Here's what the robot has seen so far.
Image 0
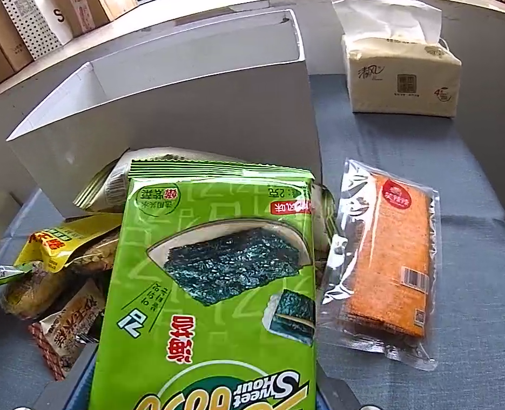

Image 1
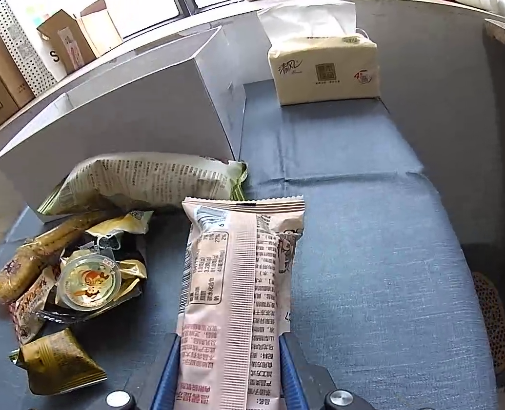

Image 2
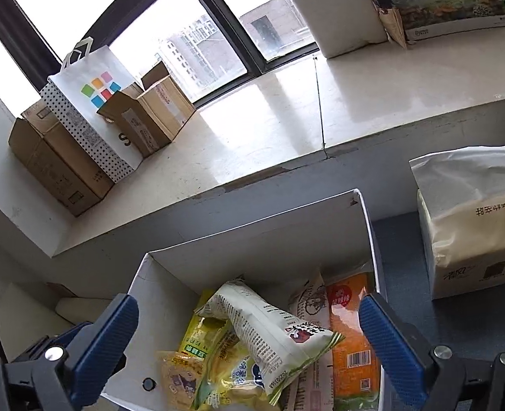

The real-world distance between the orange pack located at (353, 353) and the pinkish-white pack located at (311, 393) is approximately 51 mm.
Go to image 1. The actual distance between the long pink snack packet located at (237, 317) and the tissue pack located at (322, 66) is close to 329 mm.
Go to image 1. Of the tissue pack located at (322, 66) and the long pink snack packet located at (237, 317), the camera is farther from the tissue pack.
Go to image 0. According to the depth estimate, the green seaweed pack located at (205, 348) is 91 mm from the camera.
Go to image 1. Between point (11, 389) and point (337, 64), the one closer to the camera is point (11, 389).
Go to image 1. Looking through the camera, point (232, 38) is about 439 mm away.
